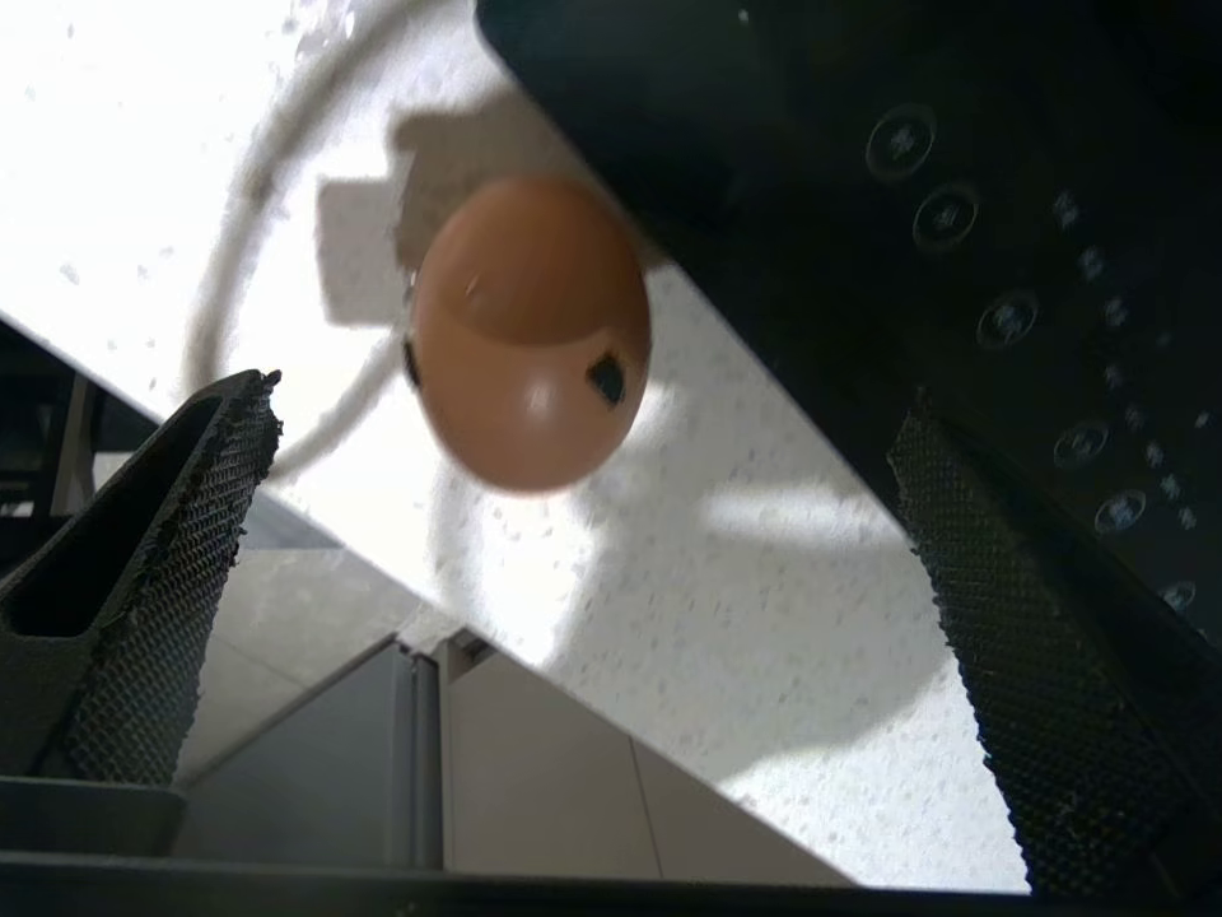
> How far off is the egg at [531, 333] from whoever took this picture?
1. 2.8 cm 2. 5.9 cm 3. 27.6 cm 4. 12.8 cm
4
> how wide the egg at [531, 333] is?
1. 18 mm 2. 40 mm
2
